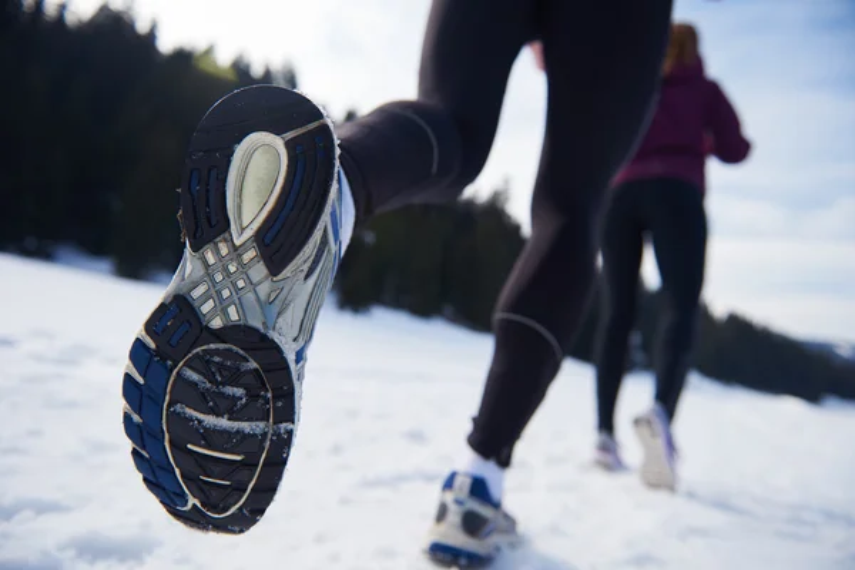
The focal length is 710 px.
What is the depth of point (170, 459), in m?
1.142
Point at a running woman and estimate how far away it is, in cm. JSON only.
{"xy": [673, 237], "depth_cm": 239.9}
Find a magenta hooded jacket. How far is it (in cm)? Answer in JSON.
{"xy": [687, 131], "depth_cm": 247.5}
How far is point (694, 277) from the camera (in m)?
2.419
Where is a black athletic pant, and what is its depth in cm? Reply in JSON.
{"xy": [677, 284], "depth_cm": 243.1}
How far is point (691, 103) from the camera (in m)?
2.515
